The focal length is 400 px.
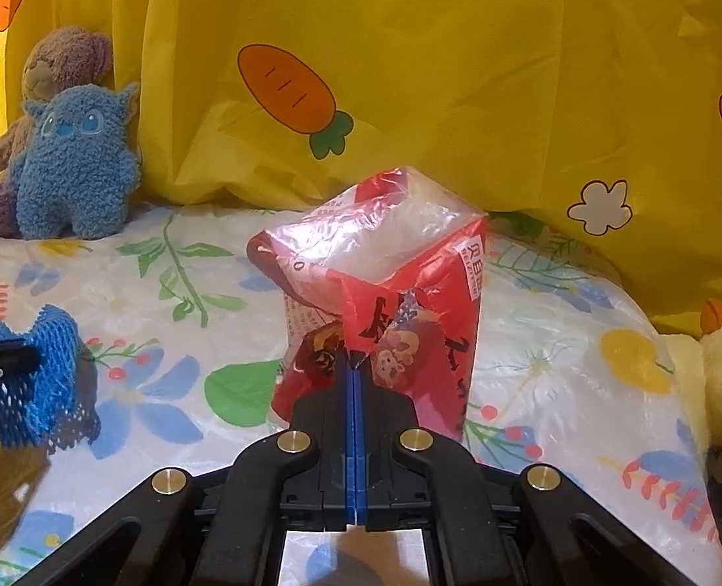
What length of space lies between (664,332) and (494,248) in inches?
10.40

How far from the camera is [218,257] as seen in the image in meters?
0.38

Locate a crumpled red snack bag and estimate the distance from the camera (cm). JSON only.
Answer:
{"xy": [386, 293], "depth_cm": 12.8}

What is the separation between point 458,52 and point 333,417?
0.31m

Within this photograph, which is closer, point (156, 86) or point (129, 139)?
point (156, 86)

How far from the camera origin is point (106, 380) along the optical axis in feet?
0.80

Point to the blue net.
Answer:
[45,392]

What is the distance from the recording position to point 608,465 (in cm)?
20.8

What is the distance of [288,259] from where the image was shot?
134mm

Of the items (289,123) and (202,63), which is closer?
(202,63)

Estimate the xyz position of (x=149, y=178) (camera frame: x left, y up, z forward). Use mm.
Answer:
(259, 137, 435)

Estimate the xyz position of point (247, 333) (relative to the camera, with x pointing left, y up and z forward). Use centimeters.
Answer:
(8.7, -3.2, 30.2)

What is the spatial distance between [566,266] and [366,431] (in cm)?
36.6

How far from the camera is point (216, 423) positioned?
0.23 m

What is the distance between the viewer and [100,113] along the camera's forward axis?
1.259 ft

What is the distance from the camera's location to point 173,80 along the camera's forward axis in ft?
1.11

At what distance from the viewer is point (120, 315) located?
0.30 meters

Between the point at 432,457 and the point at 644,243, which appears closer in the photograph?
the point at 432,457

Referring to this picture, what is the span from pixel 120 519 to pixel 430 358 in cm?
11.1
